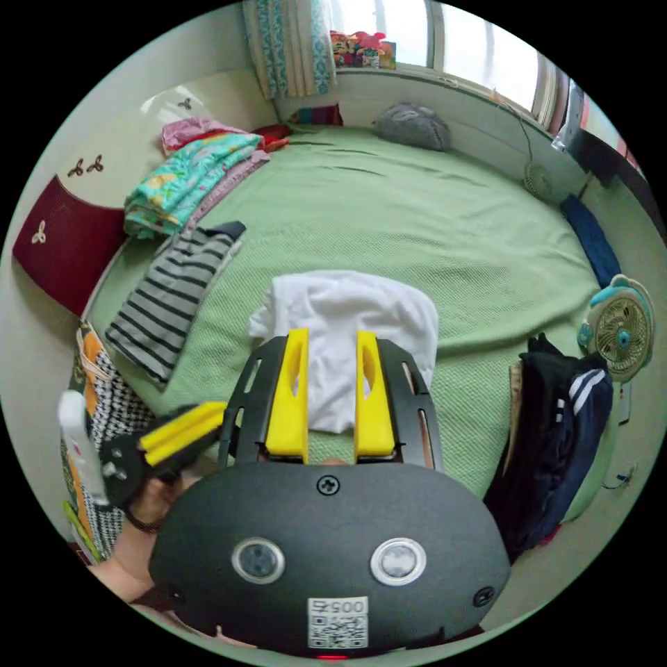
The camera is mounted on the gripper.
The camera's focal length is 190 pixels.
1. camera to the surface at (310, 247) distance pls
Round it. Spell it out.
forty centimetres
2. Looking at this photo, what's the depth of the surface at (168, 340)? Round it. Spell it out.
thirty-three centimetres
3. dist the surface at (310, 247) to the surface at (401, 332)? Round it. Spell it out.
twenty-six centimetres
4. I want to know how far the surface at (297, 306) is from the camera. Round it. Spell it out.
thirty-two centimetres
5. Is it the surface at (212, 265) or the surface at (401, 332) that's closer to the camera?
the surface at (401, 332)
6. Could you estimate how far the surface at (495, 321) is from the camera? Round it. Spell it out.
thirty-one centimetres
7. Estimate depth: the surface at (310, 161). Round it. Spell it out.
sixty centimetres
